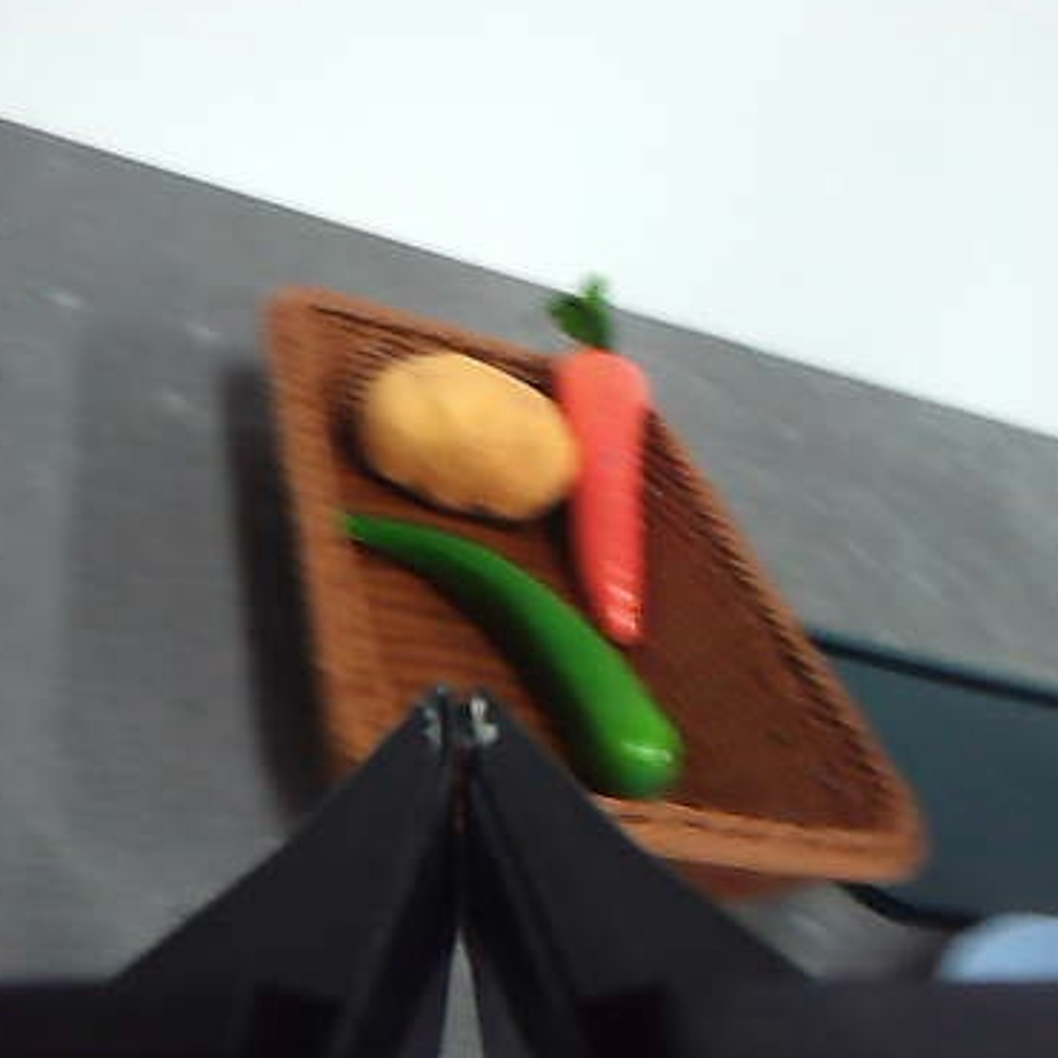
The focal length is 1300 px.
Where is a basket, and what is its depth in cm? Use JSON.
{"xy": [782, 730], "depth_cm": 45.2}
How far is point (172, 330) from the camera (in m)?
0.605
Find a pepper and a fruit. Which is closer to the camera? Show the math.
Pepper: pixel (524, 644), depth: about 45.9 cm
Fruit: pixel (467, 430), depth: about 51.2 cm
Depths: 45.9 < 51.2
Answer: pepper
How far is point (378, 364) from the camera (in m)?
0.561
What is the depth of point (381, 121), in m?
0.781
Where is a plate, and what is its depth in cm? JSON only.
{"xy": [1053, 950], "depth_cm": 45.3}
